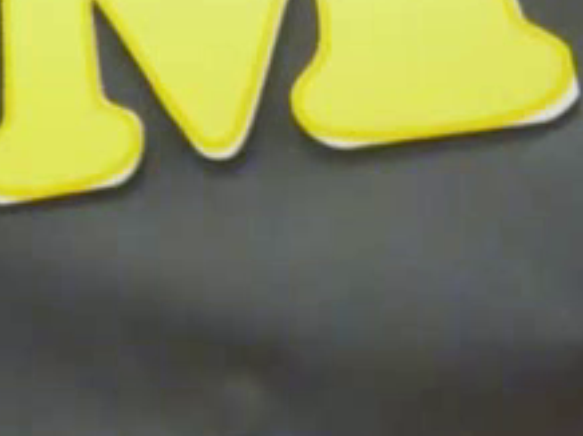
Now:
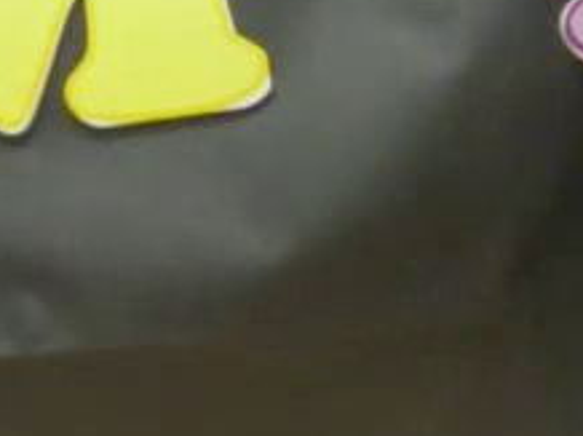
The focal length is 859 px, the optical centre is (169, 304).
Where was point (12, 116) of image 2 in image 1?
[217, 133]
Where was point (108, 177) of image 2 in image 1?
[353, 217]
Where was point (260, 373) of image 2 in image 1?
out of view
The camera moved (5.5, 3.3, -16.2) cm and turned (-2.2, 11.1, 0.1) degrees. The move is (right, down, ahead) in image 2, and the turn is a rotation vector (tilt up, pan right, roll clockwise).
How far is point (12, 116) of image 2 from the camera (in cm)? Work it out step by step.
Same point in image 1: (217, 133)
Lens distortion: too large to triangulate
Estimated depth ≈ 60.4 cm
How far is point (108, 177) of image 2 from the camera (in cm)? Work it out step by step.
Same point in image 1: (353, 217)
Lens distortion: too large to triangulate
Estimated depth ≈ 58.9 cm
